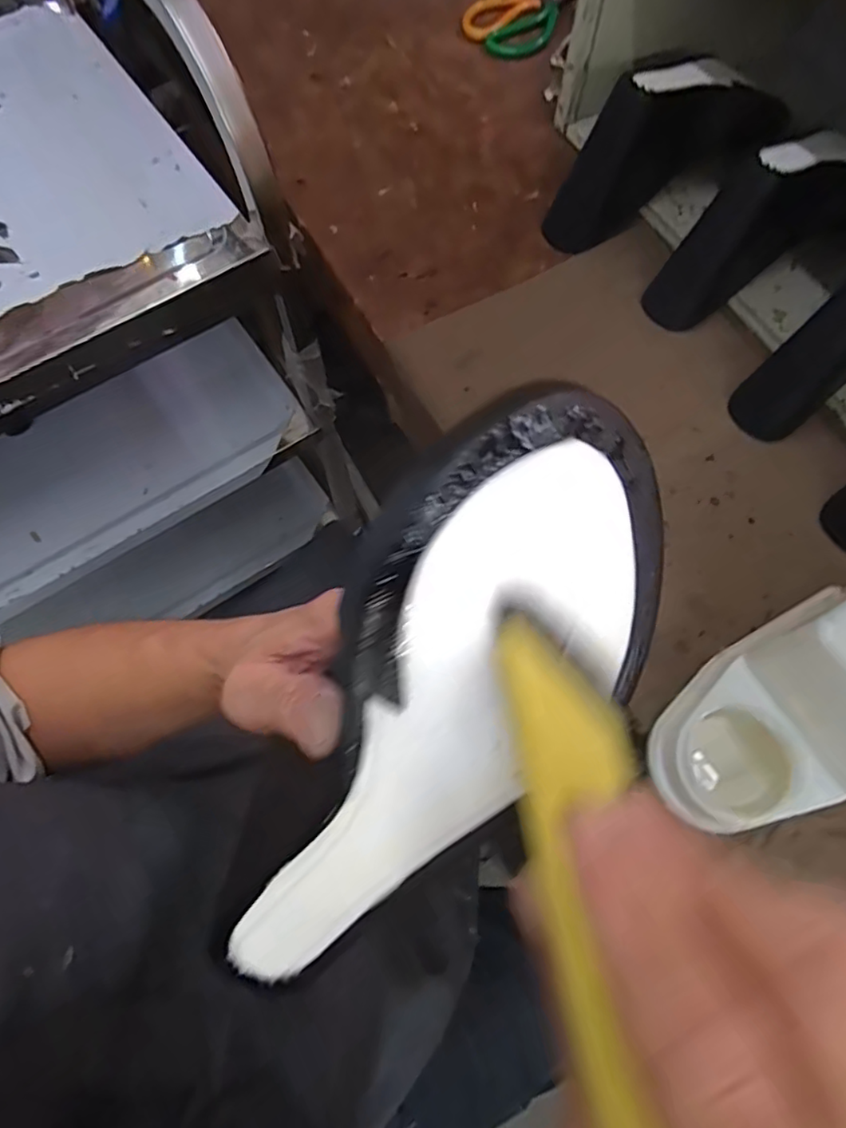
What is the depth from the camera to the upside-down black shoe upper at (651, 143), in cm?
54.3
